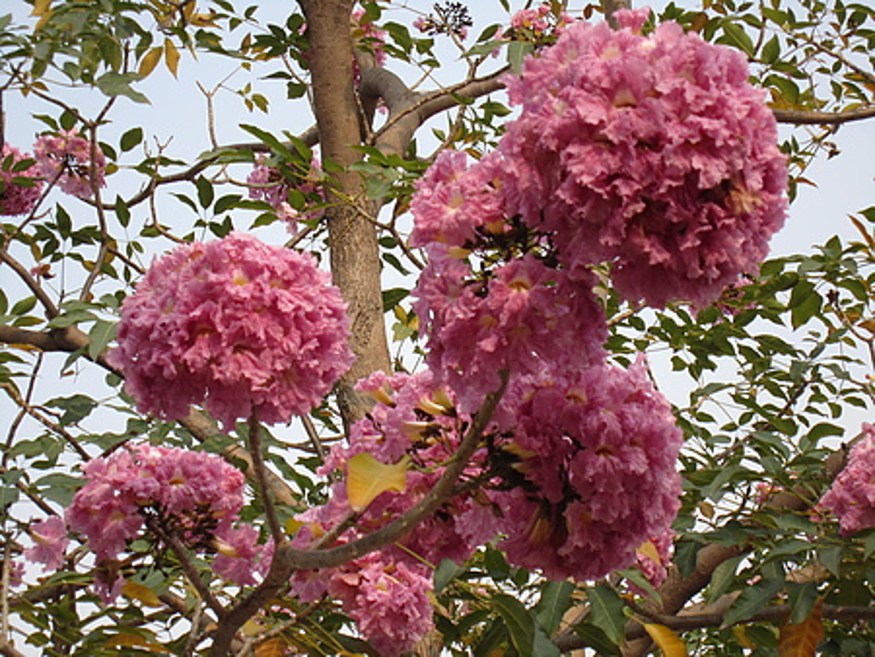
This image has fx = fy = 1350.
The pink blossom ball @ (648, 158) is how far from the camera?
97.6 cm
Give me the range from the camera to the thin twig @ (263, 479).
121.8 cm
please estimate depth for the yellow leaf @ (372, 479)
105.7 cm
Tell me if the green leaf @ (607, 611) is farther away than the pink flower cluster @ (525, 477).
yes
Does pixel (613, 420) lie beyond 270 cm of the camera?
no
